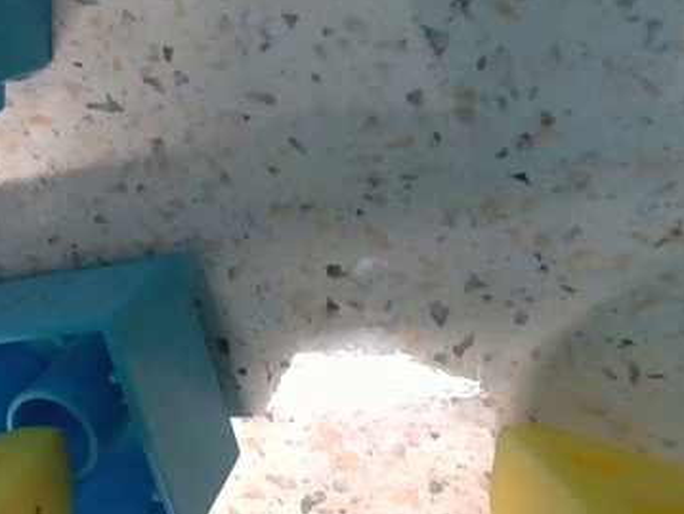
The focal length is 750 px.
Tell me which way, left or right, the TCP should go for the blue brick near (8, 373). left
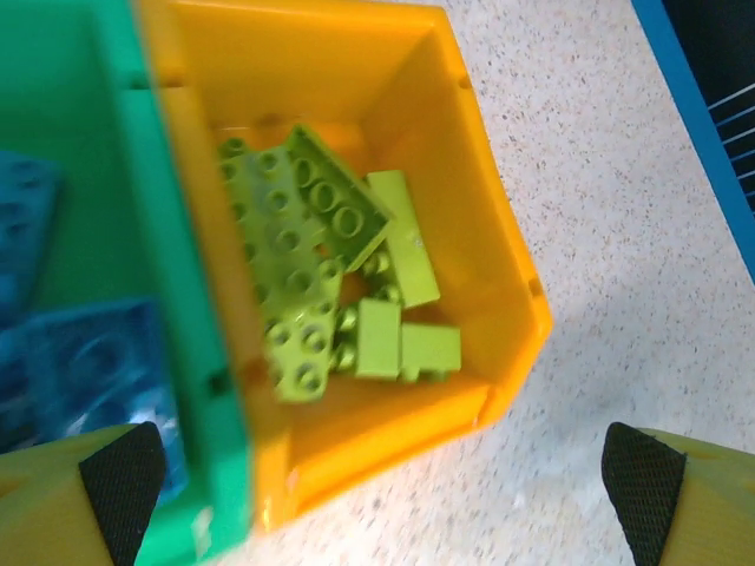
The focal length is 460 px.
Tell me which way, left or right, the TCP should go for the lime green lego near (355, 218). left
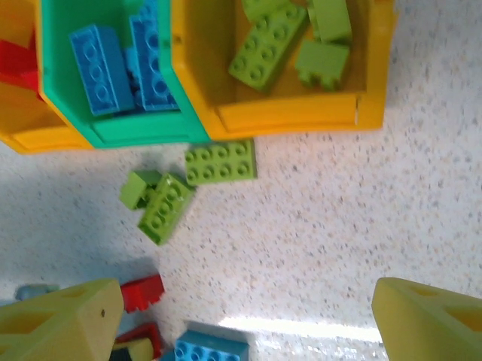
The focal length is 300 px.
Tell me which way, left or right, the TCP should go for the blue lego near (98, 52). left
